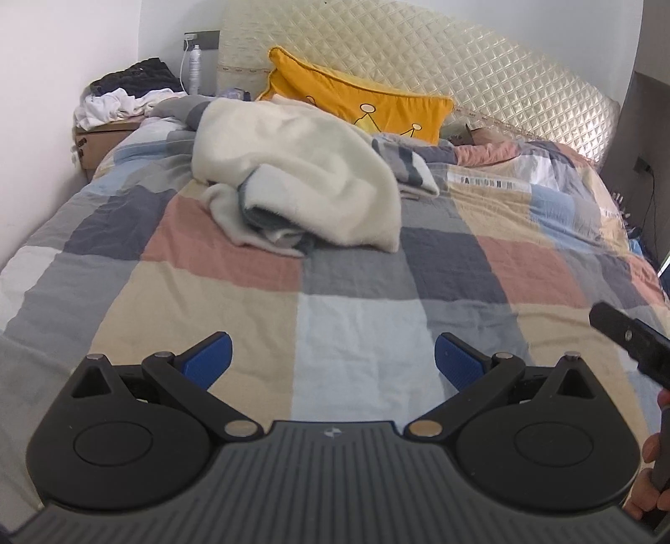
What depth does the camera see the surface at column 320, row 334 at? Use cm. 37.5 cm
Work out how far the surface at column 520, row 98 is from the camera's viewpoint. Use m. 0.975 m
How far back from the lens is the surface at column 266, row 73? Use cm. 100.0 cm
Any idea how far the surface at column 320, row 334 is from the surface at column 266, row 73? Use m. 1.040 m
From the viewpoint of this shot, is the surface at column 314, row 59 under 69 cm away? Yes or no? No
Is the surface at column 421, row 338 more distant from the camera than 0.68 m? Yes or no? No
